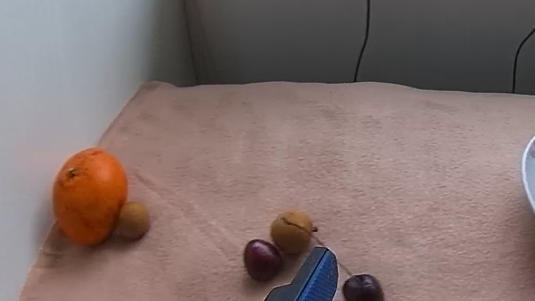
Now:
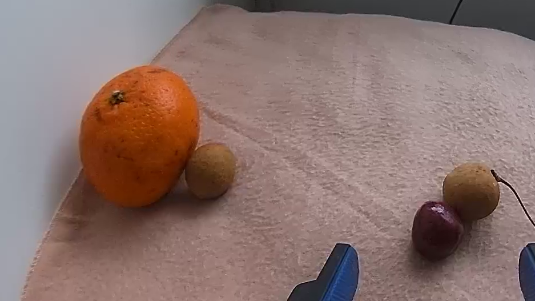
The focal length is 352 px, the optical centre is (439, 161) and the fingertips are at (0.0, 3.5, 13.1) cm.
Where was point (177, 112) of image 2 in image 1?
[108, 182]
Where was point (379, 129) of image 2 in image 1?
[244, 186]
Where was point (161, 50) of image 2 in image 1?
[109, 126]
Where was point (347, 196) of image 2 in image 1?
[212, 236]
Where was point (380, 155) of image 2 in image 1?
[240, 205]
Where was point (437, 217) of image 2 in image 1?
[255, 251]
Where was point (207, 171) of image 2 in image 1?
[130, 220]
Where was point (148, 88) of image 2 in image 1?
[89, 167]
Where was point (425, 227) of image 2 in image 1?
[251, 259]
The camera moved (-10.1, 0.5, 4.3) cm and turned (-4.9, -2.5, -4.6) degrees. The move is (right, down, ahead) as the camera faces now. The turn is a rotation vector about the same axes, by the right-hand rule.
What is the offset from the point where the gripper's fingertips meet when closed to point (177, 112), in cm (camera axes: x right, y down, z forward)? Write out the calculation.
Same point in image 1: (108, 182)
Lens distortion: too large to triangulate
Depth by eye ≈ 12.7 cm
Right of the camera ≈ -11.9 cm
Down from the camera ≈ -2.2 cm
From the fingertips = (right, down, depth) − fingertips = (-11.9, -2.2, 12.7) − (0.0, 3.5, 13.1) = (-11.9, -5.7, -0.4) cm
Between the fingers? no
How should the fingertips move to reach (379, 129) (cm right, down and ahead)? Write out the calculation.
Same point in image 1: (244, 186)
Lens distortion: too large to triangulate
Depth by eye ≈ 19.5 cm
Right of the camera = (x − centre x) × depth ÷ focal length = (379 − 439) × 19.5 ÷ 352 = -3.3 cm
Down from the camera = (y − centre y) × depth ÷ focal length = (129 − 161) × 19.5 ÷ 352 = -1.8 cm
From the fingertips = (right, down, depth) − fingertips = (-3.3, -1.8, 19.5) − (0.0, 3.5, 13.1) = (-3.3, -5.3, 6.4) cm
Between the fingers? no
